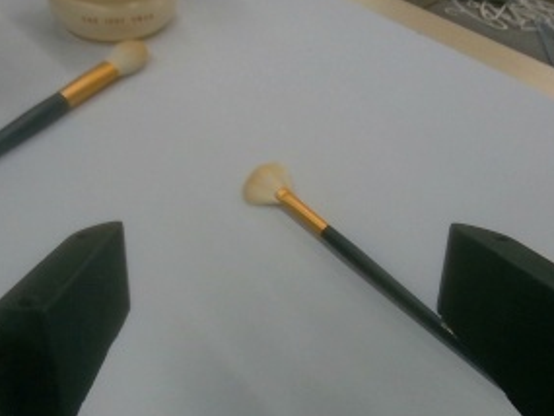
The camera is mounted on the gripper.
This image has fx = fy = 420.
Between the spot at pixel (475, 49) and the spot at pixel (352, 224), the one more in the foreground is the spot at pixel (352, 224).
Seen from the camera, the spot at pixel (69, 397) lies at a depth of 3 in.
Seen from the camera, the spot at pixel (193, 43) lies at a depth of 13 in.
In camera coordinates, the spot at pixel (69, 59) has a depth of 12 in.
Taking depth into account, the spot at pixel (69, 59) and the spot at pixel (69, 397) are 12 in apart.
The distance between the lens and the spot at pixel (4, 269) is 8 in.
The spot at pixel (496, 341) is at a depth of 3 in.
